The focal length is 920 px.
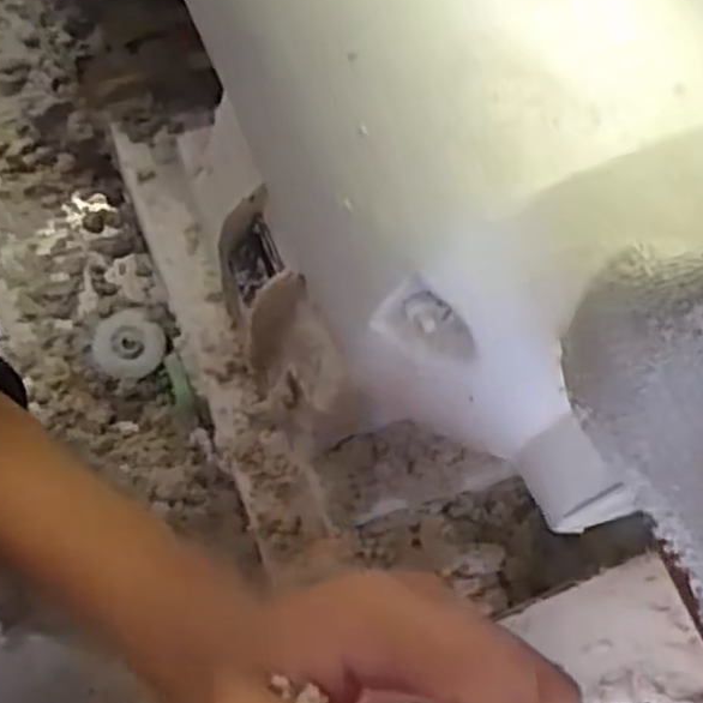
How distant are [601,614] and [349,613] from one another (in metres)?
0.143

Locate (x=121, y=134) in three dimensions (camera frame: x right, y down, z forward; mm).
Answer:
(-103, -97, 414)

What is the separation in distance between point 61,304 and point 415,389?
0.891 feet

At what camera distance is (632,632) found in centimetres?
32.1

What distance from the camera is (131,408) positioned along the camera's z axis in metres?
0.417

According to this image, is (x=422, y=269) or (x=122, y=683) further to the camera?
(x=122, y=683)

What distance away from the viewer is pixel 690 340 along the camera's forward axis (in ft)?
0.451

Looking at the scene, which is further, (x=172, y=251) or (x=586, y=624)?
(x=172, y=251)

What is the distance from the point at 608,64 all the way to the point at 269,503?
0.698ft

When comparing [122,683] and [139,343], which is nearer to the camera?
[122,683]

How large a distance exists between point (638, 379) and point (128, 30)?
313mm

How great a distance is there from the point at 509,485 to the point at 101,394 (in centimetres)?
18.9

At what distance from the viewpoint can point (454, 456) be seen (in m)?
0.333

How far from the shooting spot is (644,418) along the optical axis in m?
0.154

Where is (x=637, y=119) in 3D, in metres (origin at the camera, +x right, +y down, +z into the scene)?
(0.057, -0.046, 0.189)

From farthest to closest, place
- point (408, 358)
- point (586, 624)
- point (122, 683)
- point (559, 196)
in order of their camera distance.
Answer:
point (122, 683)
point (586, 624)
point (408, 358)
point (559, 196)

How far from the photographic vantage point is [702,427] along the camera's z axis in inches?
5.80

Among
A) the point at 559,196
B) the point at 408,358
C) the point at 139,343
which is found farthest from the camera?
the point at 139,343

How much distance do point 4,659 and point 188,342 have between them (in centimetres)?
15.8

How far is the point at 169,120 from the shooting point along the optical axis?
0.417m

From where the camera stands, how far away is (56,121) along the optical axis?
0.463 meters

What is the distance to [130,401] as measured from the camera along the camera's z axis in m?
0.416

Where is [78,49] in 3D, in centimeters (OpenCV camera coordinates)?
(-11.8, -13.0, 39.9)
